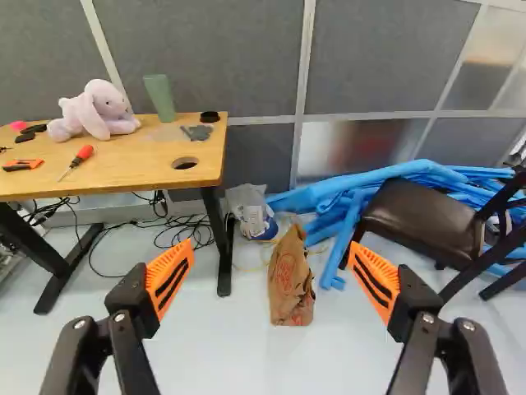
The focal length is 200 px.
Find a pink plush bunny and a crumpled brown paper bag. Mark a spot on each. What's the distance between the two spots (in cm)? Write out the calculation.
Pink plush bunny: at (94, 111), depth ≈ 64.8 cm
Crumpled brown paper bag: at (289, 281), depth ≈ 87.1 cm
Gap across the image ≈ 93.9 cm
Depth gap = 87.1 − 64.8 = 22.3 cm
Distance = √(gap across the image² + depth gap²) = √(93.9² + 22.3²) = 96.5 cm
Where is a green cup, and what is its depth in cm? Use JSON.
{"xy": [160, 98], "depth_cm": 78.7}
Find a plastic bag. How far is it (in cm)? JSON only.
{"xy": [253, 212], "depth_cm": 110.6}
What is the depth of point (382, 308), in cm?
12.8
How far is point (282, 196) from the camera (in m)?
1.275
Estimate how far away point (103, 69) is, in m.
0.846
